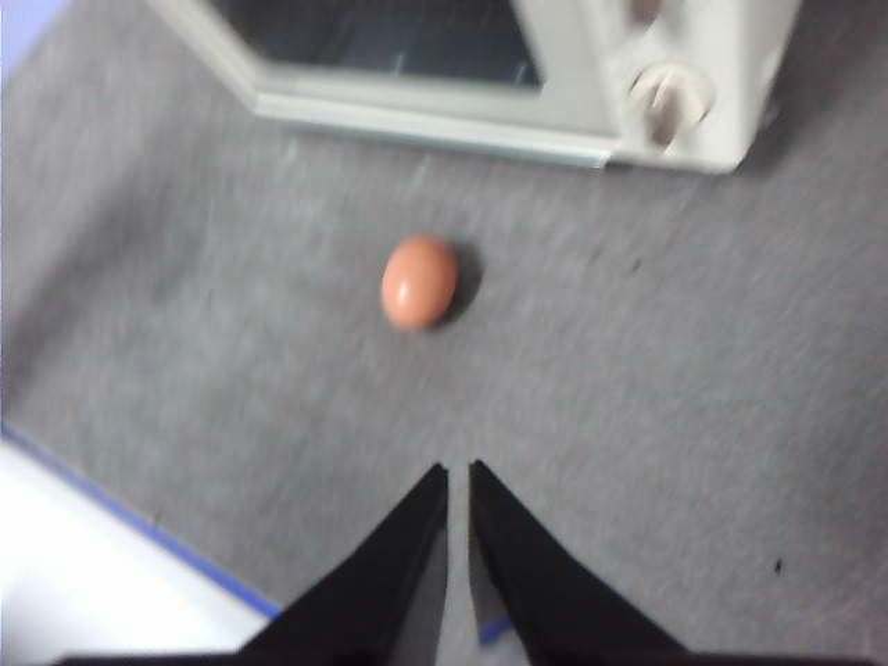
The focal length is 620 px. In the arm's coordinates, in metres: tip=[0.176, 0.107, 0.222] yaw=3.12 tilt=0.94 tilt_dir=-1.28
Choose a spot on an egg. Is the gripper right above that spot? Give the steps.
Egg: pixel (419, 283)
Going straight down, the gripper lands at: (627, 597)
Offset right in the picture ≈ -0.090 m
Offset up in the picture ≈ 0.164 m
Picture right, in the arm's axes = (cos(yaw), sin(yaw)) = (cos(3.12), sin(3.12)) = (-1.000, 0.022)
Picture up, in the arm's axes = (-sin(yaw), cos(yaw)) = (-0.022, -1.000)
Move = offset right × picture right + offset up × picture up = -0.090 × (-1.000, 0.022) + 0.164 × (-0.022, -1.000) = (0.086, -0.166) m
New position = tip + move = (0.176, 0.107) + (0.086, -0.166) = (0.262, -0.059) m
Distance to move = √(0.086² + (-0.166)²) = 0.187 m
Lined up (within 0.02 m)? 0.187 ≥ 0.02, so no
